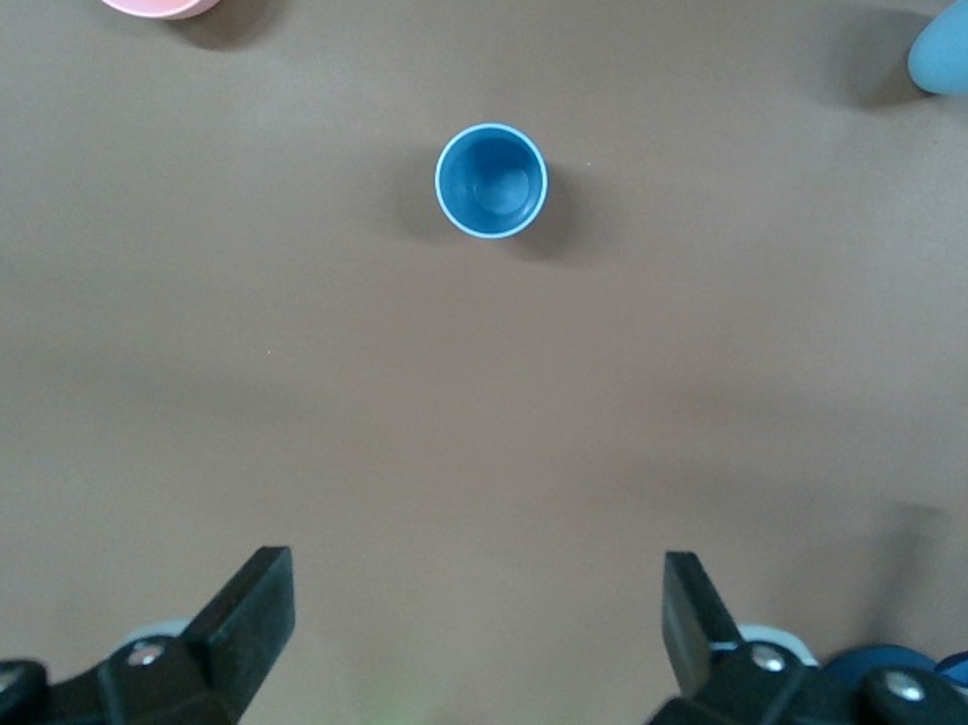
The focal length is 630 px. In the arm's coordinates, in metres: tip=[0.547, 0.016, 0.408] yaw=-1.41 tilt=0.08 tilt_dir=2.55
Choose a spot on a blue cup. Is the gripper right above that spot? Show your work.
Blue cup: at (491, 171)
Spot straight below the gripper: (532, 324)
Offset right in the picture ≈ -0.034 m
Offset up in the picture ≈ 0.134 m
Picture right, in the arm's axes = (cos(yaw), sin(yaw)) = (cos(-1.41), sin(-1.41)) = (0.160, -0.987)
Picture up, in the arm's axes = (-sin(yaw), cos(yaw)) = (0.987, 0.160)
Move = offset right * picture right + offset up * picture up = -0.034 * (0.160, -0.987) + 0.134 * (0.987, 0.160) = (0.127, 0.055) m
Target = tip + move = (0.547, 0.016) + (0.127, 0.055) = (0.674, 0.071) m
Length of the move = sqrt(0.127^2 + 0.055^2) = 0.138 m
Lined up (within 0.02 m)? 0.138 >= 0.02, so no
